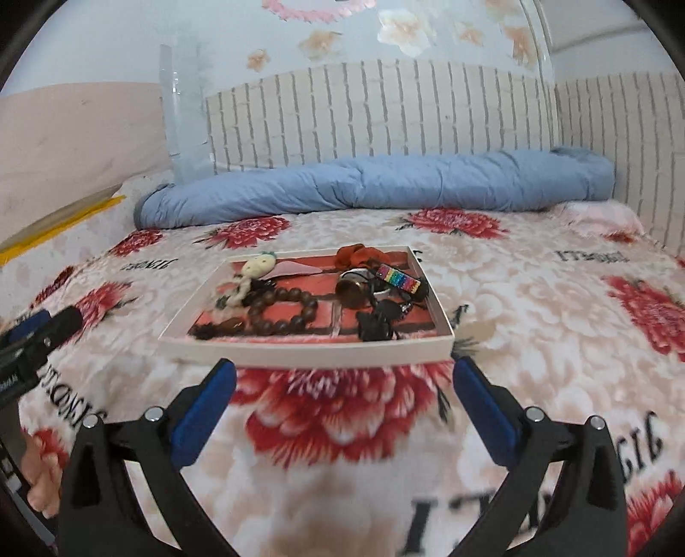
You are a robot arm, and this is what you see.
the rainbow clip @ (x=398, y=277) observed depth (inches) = 13.0
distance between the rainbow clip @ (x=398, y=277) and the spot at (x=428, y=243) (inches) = 8.8
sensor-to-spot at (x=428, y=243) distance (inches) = 20.3
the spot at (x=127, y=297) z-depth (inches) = 16.5
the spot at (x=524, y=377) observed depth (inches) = 8.2
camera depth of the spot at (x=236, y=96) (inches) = 39.8
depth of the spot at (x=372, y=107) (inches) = 39.4
